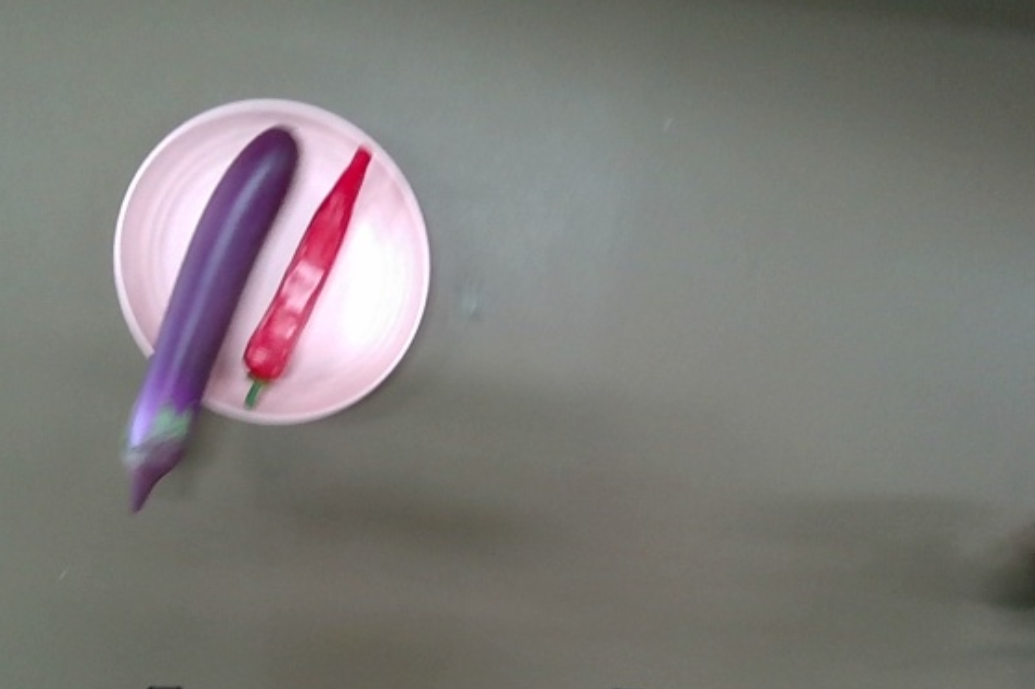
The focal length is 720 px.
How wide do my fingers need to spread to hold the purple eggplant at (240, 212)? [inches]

It measures about 1.5 in.

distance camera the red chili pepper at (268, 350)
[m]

Roughly 0.461 m.

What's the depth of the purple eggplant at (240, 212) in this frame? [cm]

About 43.3 cm.

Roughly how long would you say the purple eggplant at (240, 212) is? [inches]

That's around 9.2 in.

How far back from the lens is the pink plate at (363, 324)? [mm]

The pink plate at (363, 324) sits about 482 mm away.

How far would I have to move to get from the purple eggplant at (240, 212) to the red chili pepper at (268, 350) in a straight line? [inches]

That's roughly 3.4 in.

